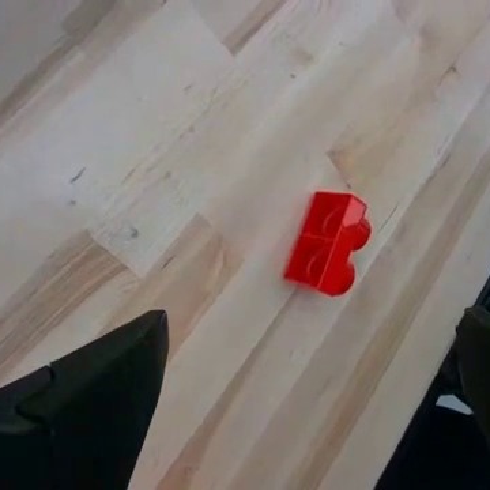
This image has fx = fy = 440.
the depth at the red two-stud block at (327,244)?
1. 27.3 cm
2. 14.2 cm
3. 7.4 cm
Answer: 1.
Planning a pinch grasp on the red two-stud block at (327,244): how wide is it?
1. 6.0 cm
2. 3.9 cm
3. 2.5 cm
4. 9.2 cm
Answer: 2.
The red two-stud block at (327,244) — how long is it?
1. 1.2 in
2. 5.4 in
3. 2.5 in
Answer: 3.
